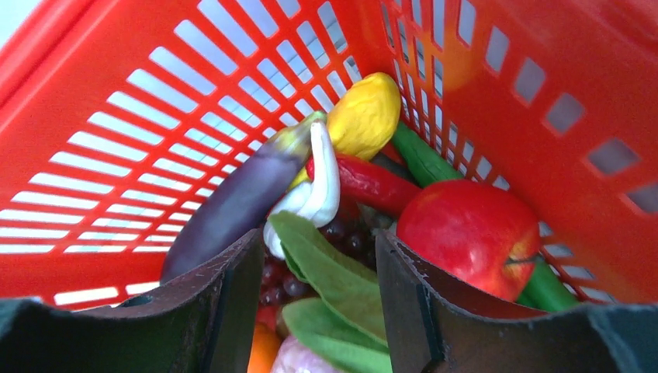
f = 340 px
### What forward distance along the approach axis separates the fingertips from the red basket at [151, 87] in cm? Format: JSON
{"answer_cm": 6.8}

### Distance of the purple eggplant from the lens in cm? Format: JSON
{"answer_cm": 24.9}

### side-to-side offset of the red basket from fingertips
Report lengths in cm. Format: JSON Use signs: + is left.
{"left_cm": 8.6}

